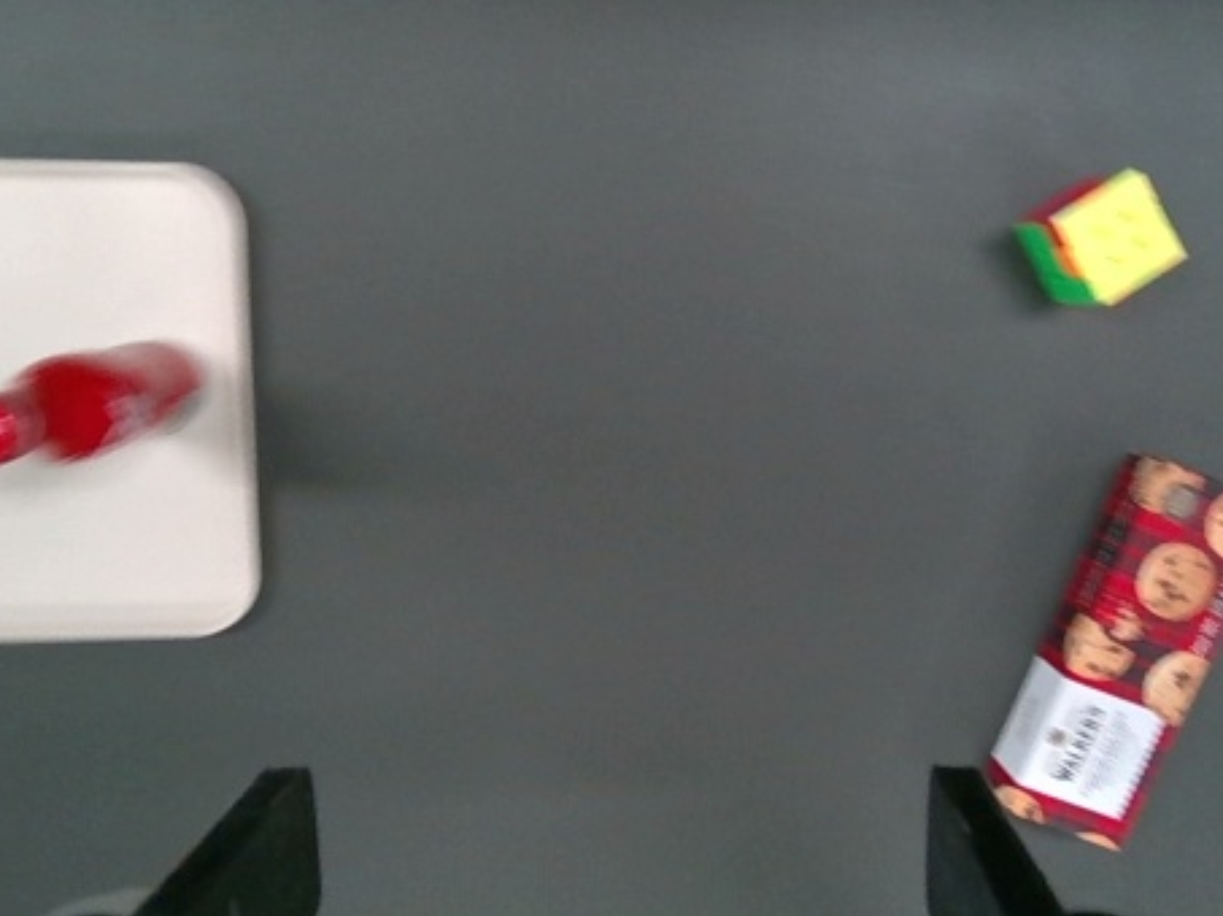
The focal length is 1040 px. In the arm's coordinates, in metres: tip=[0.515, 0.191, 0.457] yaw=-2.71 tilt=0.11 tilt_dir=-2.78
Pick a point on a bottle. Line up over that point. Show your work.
Bottle: pixel (74, 403)
Going straight down, the gripper lands at: (575, 415)
Offset right in the image ≈ -0.218 m
Offset up in the image ≈ 0.030 m
Image right, in the arm's axes = (cos(yaw), sin(yaw)) = (cos(-2.71), sin(-2.71)) = (-0.908, -0.418)
Image up, in the arm's axes = (-sin(yaw), cos(yaw)) = (0.418, -0.908)
Move = offset right × image right + offset up × image up = -0.218 × (-0.908, -0.418) + 0.030 × (0.418, -0.908) = (0.210, 0.064) m
New position = tip + move = (0.515, 0.191) + (0.210, 0.064) = (0.725, 0.255) m
Length of the move = √(0.210² + 0.064²) = 0.220 m
Lined up before moving (within 0.02 m)? 0.220 ≥ 0.02, so no
